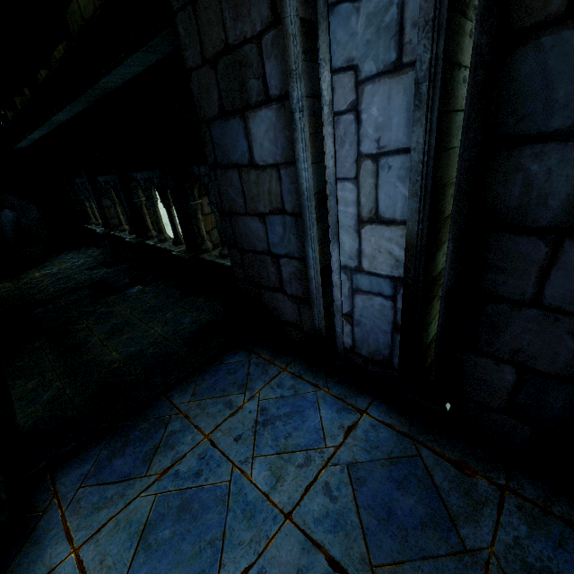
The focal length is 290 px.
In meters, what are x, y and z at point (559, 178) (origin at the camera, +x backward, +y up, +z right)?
(-1.43, 0.54, 1.36)

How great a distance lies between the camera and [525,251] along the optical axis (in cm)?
164

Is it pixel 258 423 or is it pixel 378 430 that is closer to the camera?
pixel 378 430

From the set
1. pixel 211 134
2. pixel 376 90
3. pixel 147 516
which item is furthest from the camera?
pixel 211 134

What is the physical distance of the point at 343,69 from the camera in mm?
1896

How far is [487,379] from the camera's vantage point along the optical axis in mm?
2100

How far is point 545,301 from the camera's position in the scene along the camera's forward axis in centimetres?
167

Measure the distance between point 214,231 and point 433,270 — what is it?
6.32 m

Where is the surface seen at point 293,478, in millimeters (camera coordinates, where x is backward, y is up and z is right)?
(-2207, -1473, 52)

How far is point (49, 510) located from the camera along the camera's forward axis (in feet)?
7.28

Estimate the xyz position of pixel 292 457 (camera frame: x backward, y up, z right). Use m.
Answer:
(-2.35, -1.40, 0.05)

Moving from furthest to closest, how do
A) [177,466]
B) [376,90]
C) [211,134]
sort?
[211,134], [177,466], [376,90]

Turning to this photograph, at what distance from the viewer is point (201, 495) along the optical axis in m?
2.18

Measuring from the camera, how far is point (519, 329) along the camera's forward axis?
1.82 meters

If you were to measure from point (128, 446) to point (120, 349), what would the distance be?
11.7 feet

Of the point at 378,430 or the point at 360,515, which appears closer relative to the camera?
the point at 360,515

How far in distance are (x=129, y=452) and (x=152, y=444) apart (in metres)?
0.20

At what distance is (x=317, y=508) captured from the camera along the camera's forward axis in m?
2.01

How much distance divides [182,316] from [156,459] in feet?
14.3

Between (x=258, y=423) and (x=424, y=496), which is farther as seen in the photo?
(x=258, y=423)

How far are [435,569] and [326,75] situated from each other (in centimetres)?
315

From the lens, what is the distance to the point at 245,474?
228 centimetres

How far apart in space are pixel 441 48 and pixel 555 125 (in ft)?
2.32
